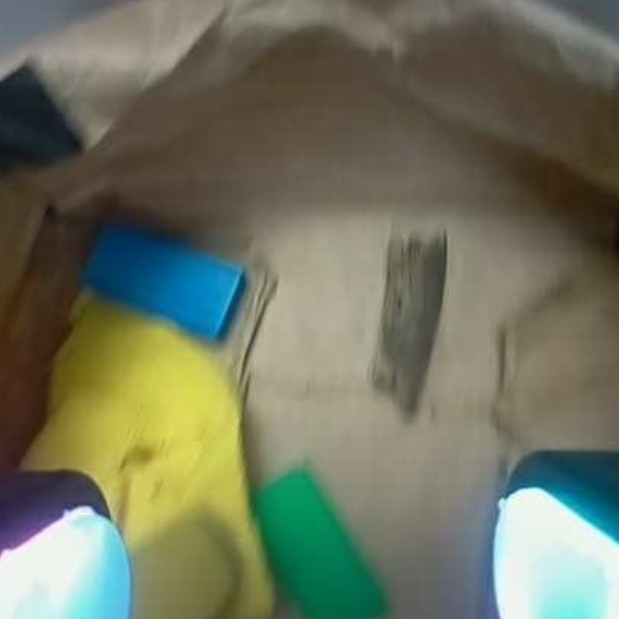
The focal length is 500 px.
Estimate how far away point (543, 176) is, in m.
0.193
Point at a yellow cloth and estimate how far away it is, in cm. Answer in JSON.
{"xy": [138, 428], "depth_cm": 18.6}
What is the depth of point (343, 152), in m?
0.196
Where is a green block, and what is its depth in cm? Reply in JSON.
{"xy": [320, 559], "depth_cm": 17.8}
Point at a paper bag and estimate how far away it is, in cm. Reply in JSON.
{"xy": [427, 46], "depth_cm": 13.6}
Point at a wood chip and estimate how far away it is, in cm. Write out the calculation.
Position in the image: (413, 317)
Opposite edges: (396, 406), (420, 237)
Apparent span = √((420 - 396)² + (406 - 237)²) = 171 px
Actual span ≈ 6.7 cm
Distance = focal length · actual span / apparent span = 500 · 6.7 / 171 = 19.6 cm
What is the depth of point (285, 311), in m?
0.208
